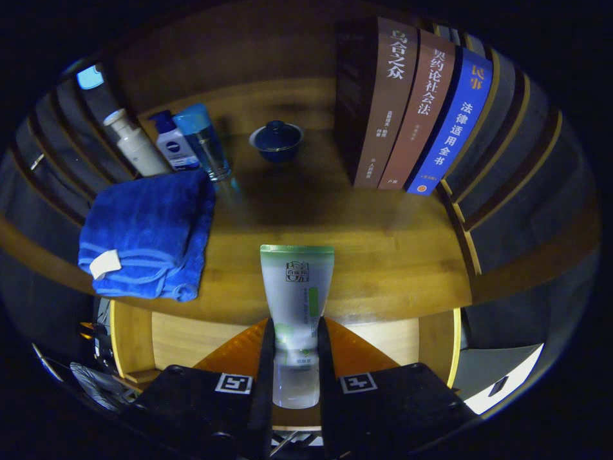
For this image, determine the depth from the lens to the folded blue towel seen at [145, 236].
The folded blue towel seen at [145, 236] sits about 17.5 centimeters away.
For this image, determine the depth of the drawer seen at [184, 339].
The drawer seen at [184, 339] sits about 27.6 centimeters away.
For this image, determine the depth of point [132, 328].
Point [132, 328] sits about 22.5 centimeters away.
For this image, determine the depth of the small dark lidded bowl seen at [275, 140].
The small dark lidded bowl seen at [275, 140] sits about 26.2 centimeters away.
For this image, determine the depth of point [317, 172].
Point [317, 172] sits about 28.8 centimeters away.
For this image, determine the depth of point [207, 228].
Point [207, 228] sits about 23.9 centimeters away.
